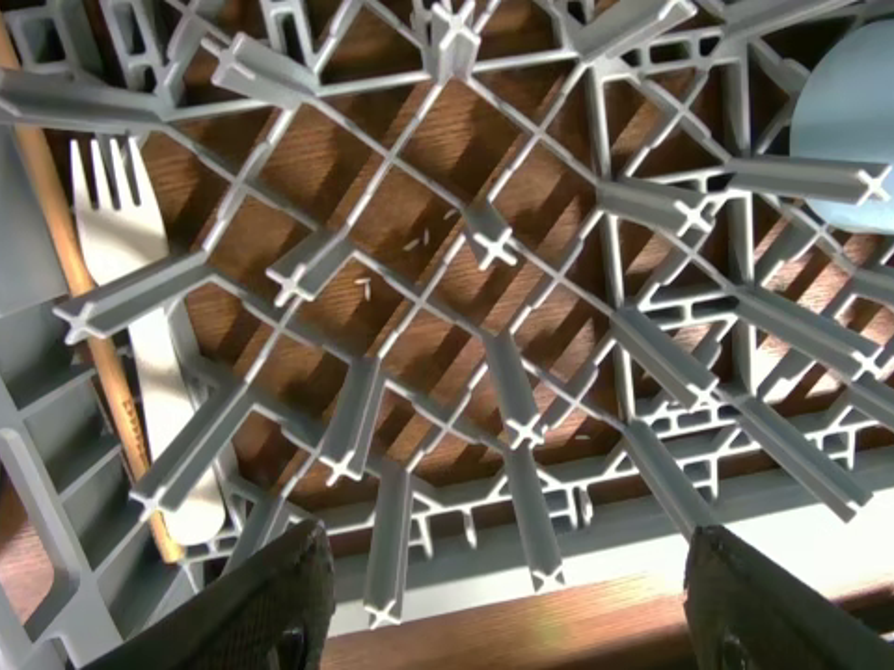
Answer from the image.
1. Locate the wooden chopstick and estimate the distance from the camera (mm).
(x=53, y=207), 204 mm
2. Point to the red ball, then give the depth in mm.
No red ball in view, so I can't say.
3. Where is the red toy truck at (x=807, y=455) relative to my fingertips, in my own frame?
I don't see any red toy truck in this image.
